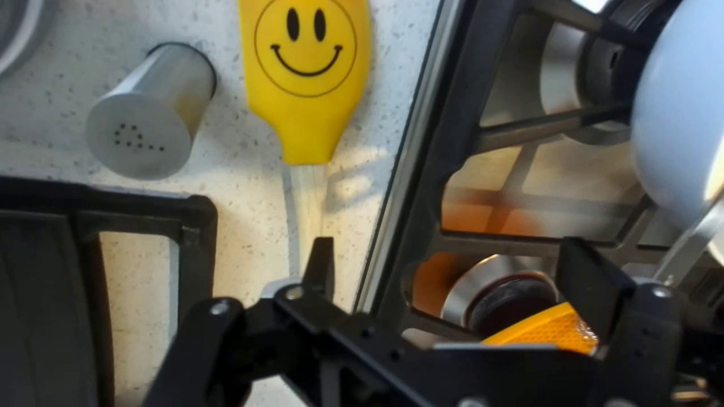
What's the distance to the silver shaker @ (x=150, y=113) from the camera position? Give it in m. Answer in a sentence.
The distance from the camera to the silver shaker @ (x=150, y=113) is 0.136 m.
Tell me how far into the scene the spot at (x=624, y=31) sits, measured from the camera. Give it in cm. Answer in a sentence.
The spot at (x=624, y=31) has a depth from the camera of 20.3 cm.
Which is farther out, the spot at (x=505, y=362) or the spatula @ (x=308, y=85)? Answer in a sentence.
Between the spatula @ (x=308, y=85) and the spot at (x=505, y=362), the one that lies farther from the camera is the spatula @ (x=308, y=85).
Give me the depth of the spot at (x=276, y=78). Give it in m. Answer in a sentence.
The spot at (x=276, y=78) appears at a camera distance of 0.202 m.
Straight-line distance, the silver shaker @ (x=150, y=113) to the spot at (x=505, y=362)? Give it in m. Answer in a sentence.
The 3D distance between the silver shaker @ (x=150, y=113) and the spot at (x=505, y=362) comes to 0.128 m.
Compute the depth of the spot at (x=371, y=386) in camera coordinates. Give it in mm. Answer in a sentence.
From the lens, the spot at (x=371, y=386) is about 82 mm away.
